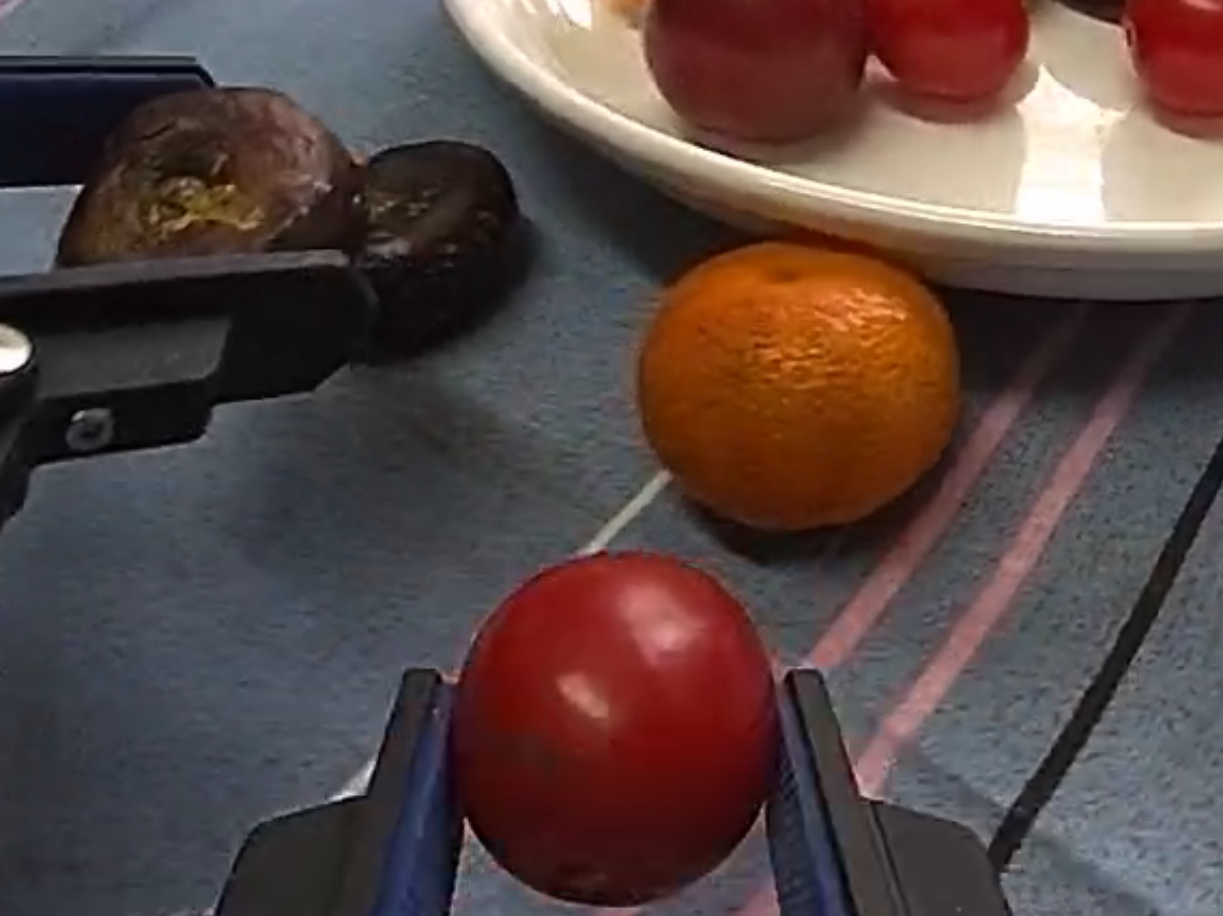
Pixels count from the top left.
Suppose the tomato at <613, 702> were placed in the dark brown round fruit at <207, 168>'s spot. Would it appear smaller in the camera image than it does now?
A) no B) yes

B) yes

If the tomato at <613, 702> were picked up and set down right beside the dark brown round fruit at <207, 168>, would it have moved mostly away from the camera or toward the camera?
A) toward the camera B) away from the camera

B) away from the camera

Suppose the frame were flipped horizontally; would the dark brown round fruit at <207, 168> then be rightward of the tomato at <613, 702>?
A) no B) yes

B) yes

To tow the tomato at <613, 702> over to the dark brown round fruit at <207, 168>, which way should the robot drag it, left or right?
A) right B) left

B) left

